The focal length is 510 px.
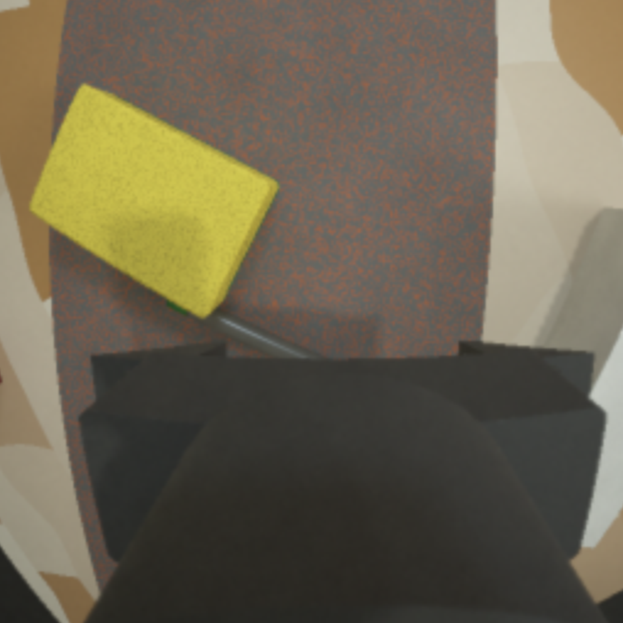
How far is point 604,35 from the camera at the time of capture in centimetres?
22.0

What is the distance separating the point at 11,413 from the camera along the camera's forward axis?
31.1cm

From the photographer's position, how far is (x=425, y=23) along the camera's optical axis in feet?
0.744

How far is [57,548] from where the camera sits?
0.341 m

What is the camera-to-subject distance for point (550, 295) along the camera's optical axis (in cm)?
26.1

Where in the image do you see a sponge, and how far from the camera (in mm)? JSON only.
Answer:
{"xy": [153, 199], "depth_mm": 225}

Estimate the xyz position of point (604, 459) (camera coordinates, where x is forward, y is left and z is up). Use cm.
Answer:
(21.4, -13.7, -7.9)

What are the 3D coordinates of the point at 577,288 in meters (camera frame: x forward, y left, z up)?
(0.250, -0.143, 0.007)

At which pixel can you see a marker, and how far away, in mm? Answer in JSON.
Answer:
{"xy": [248, 334], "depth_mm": 265}

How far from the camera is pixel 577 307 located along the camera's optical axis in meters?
0.243

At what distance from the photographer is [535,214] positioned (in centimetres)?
25.0

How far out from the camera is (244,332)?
0.868ft
